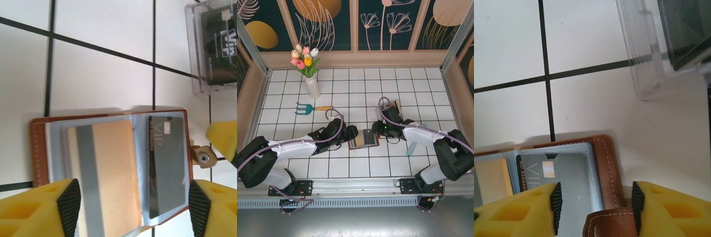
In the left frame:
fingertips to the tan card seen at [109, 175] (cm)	6
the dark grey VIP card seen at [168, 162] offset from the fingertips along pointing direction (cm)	8
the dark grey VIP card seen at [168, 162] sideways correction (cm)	3 right
